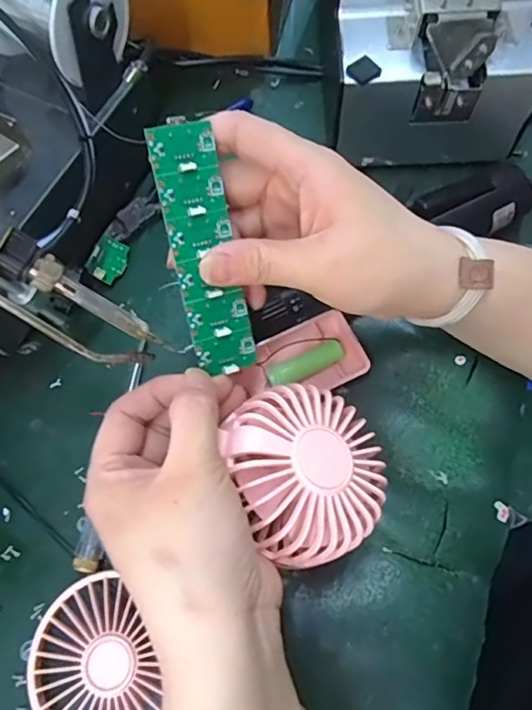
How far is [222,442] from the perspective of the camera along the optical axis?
257 mm

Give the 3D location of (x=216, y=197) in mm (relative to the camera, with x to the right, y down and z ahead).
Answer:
(-24, -74, 253)

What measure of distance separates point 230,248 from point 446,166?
0.721 feet

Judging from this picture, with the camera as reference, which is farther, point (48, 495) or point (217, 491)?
point (48, 495)

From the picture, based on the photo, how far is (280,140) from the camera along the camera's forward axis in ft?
0.801

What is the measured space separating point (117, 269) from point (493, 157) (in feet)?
0.905

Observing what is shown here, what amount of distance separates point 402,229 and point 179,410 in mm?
131

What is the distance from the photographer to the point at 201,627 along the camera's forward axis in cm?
19.7

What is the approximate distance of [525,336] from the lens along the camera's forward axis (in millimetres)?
300

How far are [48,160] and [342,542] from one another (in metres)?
0.270

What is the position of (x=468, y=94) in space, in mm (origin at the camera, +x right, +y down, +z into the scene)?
(122, -157, 328)

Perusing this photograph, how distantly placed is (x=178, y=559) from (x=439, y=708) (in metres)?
0.171

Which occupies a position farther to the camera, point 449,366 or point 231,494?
point 449,366

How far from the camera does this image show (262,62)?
0.409 meters

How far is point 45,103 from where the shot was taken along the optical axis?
33.2 cm

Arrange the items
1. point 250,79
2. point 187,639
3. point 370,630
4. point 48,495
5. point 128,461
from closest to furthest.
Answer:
point 187,639 → point 128,461 → point 370,630 → point 48,495 → point 250,79

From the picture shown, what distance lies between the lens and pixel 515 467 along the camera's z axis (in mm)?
1014

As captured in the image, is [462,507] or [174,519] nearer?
[174,519]

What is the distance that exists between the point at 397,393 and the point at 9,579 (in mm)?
252

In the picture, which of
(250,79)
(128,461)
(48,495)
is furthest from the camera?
(250,79)

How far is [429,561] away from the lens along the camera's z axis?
11.75 inches

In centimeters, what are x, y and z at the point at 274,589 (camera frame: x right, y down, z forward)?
(0.3, 10.1, 23.1)

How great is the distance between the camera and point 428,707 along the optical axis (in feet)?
0.892
